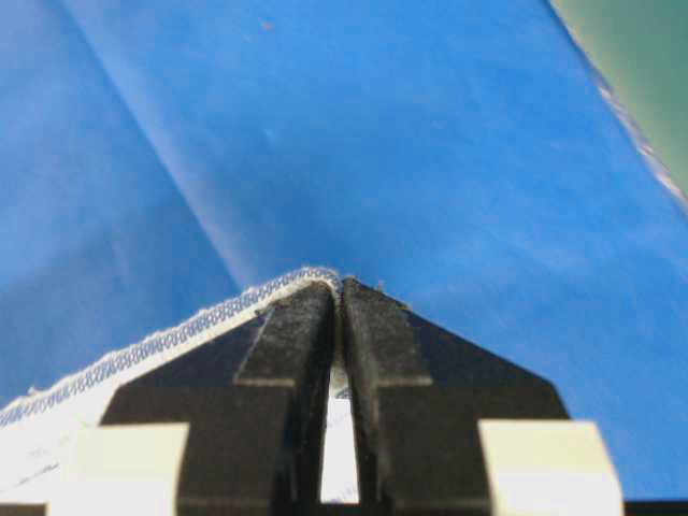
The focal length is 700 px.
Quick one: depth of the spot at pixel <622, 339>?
265 millimetres

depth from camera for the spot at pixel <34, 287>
254 millimetres

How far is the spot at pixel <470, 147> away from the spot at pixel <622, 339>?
94 millimetres

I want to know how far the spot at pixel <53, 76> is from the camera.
270 millimetres

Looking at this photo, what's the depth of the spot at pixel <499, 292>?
266 millimetres

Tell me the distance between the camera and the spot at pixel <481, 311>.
264 millimetres

